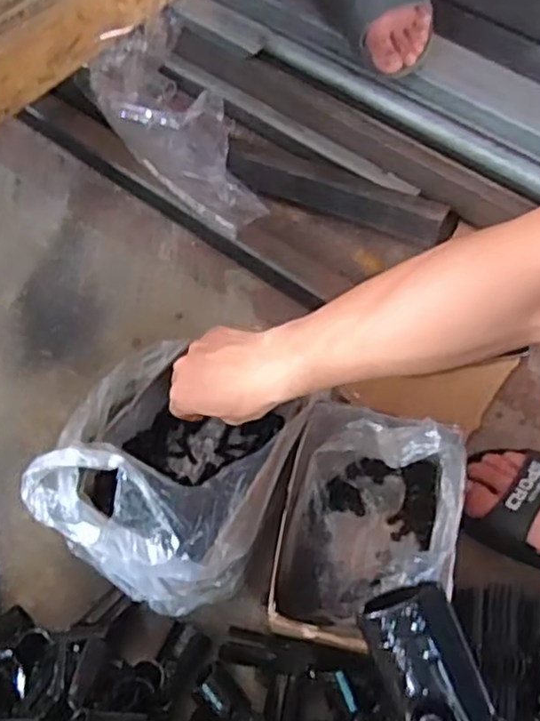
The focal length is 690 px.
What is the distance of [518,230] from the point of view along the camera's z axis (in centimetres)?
40.3

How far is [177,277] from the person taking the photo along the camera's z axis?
82.3 cm

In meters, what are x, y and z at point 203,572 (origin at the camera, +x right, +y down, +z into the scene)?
(-0.055, 0.176, 0.562)

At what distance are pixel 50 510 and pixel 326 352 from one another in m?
0.27

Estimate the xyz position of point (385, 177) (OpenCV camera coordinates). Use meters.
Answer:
(0.140, -0.221, 0.859)

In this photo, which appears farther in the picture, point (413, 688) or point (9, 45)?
point (9, 45)

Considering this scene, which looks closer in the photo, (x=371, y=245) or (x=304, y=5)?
(x=371, y=245)

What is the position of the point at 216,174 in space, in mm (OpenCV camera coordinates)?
(-66, -222, 842)

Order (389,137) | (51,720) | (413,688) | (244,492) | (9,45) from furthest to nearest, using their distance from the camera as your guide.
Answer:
(389,137) → (9,45) → (244,492) → (51,720) → (413,688)

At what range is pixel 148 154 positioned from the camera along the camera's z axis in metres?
0.83

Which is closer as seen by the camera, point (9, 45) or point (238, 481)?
point (238, 481)

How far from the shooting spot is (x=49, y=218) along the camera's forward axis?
2.820ft

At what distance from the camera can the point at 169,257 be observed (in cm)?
84.0

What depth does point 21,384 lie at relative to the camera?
76.4 centimetres

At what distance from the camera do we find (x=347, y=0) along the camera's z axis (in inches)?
33.91

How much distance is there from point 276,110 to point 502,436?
50.4cm

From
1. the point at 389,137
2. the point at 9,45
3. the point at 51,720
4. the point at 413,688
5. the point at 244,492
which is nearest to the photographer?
the point at 413,688

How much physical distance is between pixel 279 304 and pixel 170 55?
15.47 inches

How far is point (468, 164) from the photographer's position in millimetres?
849

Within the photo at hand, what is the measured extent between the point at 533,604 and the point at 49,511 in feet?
1.40

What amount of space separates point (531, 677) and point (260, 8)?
85.0 centimetres

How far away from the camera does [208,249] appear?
2.789 feet

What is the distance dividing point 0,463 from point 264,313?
1.097ft
